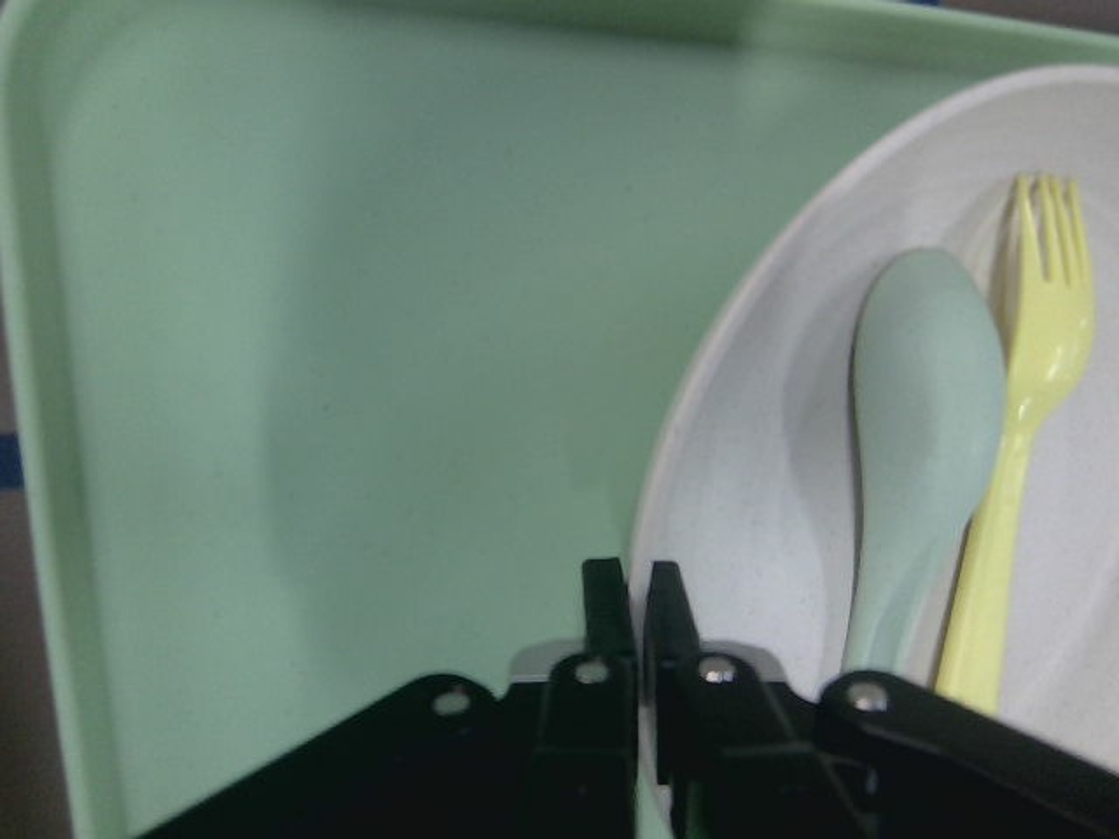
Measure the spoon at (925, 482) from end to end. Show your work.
Actual span ≈ 9.4 cm
Opposite edges: (921, 613), (933, 250)
Span in pixels = sqrt((933 - 921)^2 + (613 - 250)^2) = 363 px
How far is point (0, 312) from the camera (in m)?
0.142
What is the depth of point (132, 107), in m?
0.145
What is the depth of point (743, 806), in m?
0.081
